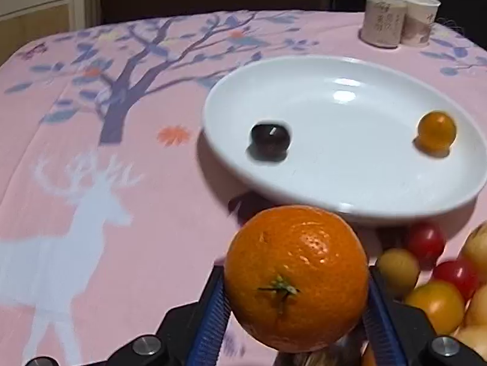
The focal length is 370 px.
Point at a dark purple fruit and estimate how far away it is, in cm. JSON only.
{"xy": [268, 138], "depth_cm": 28.4}
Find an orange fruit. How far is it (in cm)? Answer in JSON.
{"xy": [295, 267], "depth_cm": 9.9}
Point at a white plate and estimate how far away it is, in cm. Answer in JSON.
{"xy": [351, 116], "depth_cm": 37.1}
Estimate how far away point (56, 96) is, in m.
0.362
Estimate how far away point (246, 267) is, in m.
0.103
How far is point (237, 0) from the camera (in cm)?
122.3
